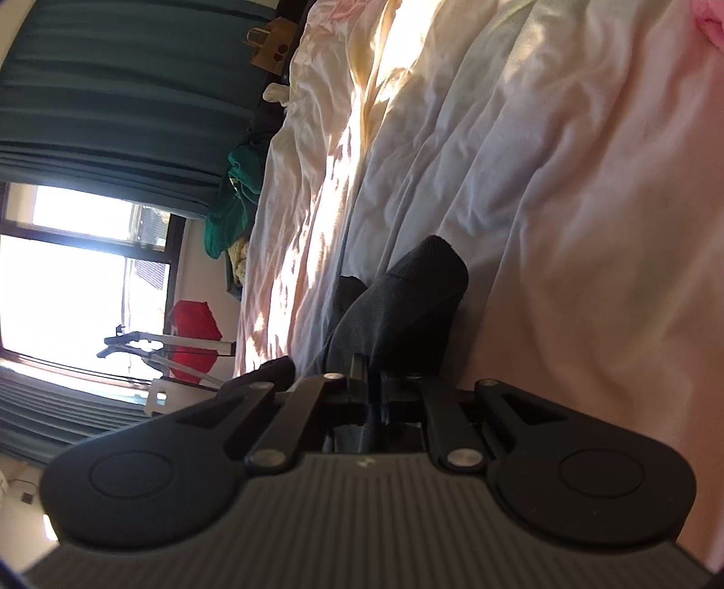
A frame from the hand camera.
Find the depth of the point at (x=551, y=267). 13.9 centimetres
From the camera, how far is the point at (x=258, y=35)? 122.2 centimetres
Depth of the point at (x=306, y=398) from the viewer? 8.3 centimetres
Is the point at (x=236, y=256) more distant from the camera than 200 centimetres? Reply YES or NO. NO
